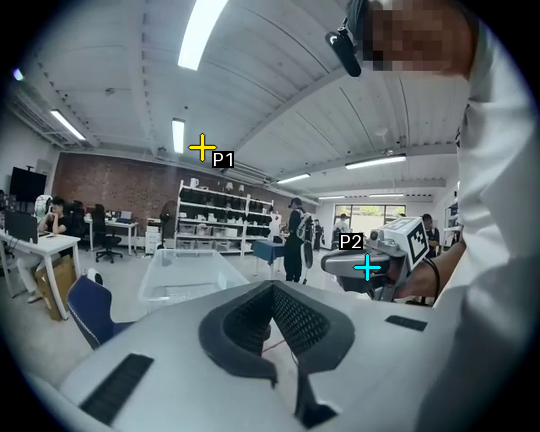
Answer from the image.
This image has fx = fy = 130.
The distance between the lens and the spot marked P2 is 0.15 metres.
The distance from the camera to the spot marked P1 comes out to 2.81 metres.
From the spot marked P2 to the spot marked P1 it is 3.73 metres.
